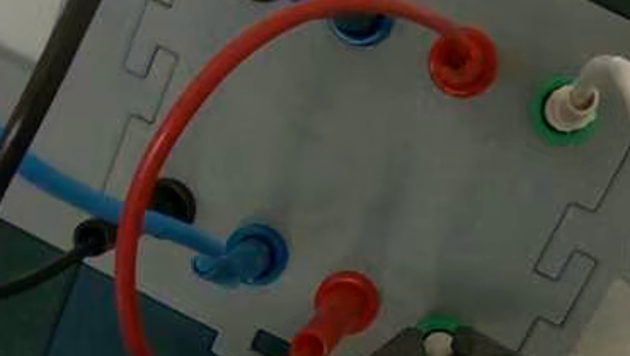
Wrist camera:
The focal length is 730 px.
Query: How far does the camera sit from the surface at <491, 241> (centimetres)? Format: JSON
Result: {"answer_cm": 14.8}
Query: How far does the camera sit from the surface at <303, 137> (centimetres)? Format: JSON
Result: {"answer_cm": 15.5}
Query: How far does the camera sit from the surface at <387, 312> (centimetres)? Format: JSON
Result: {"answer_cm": 15.5}
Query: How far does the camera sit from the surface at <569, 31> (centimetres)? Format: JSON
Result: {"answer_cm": 13.9}
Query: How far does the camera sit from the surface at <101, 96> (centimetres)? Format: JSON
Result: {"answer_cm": 16.6}
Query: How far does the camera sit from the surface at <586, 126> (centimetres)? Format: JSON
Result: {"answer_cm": 13.8}
